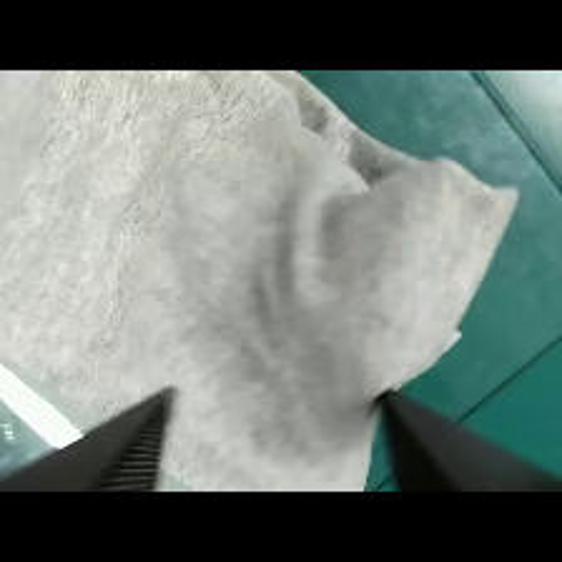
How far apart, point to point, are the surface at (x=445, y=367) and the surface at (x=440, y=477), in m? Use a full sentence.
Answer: A string stretched from the surface at (x=445, y=367) to the surface at (x=440, y=477) would measure 0.240 meters.
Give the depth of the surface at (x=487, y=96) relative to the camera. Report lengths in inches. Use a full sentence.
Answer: The range from the camera to the surface at (x=487, y=96) is 12.8 inches.
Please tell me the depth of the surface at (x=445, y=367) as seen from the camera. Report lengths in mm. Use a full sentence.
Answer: Relative to the camera, the surface at (x=445, y=367) sits at a depth of 348 millimeters.
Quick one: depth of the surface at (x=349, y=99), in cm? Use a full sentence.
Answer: From the lens, the surface at (x=349, y=99) is about 31.6 centimeters away.
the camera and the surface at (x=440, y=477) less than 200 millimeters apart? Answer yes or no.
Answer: Yes
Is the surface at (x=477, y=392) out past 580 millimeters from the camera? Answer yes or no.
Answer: No
